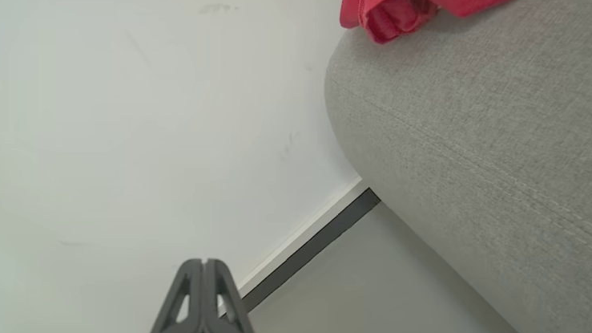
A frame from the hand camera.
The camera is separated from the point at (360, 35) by 42.7 cm.
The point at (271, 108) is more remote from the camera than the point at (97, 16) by 12.8 cm.
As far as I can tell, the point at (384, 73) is 36.9 cm from the camera.
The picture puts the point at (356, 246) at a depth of 72.3 cm.
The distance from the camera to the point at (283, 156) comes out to 66.4 cm.
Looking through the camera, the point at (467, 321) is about 52.7 cm away.
